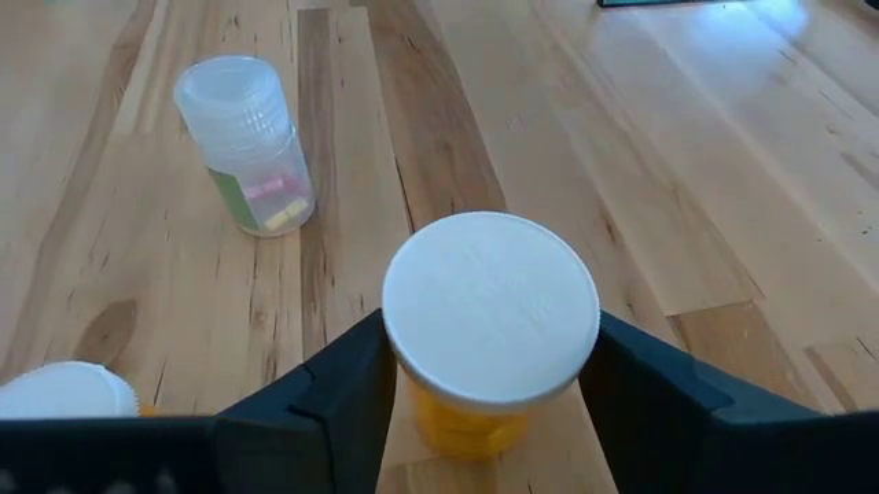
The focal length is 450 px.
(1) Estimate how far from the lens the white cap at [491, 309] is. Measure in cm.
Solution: 9 cm
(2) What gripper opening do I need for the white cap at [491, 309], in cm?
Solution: 4 cm
